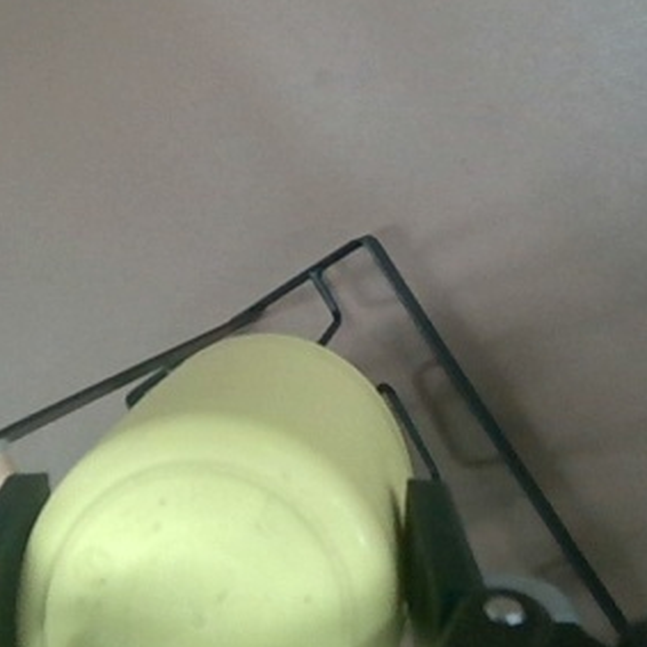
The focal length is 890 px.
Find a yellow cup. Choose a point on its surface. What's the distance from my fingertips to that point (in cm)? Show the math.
Where the fingertips would meet: at (233, 520), depth ≈ 16.4 cm
Yellow cup: at (211, 595), depth ≈ 12.6 cm
Ahead = object depth - fingertip depth = 12.6 - 16.4 = -3.8 cm
Right of the fingertips ≈ -0.1 cm
Down from the fingertips ≈ -0.3 cm
Straight-line distance = sqrt(ahead^2 + right^2 + down^2) = sqrt((-3.8)^2 + (-0.1)^2 + (-0.3)^2) = 3.8 cm
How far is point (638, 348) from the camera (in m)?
0.317
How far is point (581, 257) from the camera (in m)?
0.322
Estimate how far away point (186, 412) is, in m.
0.140
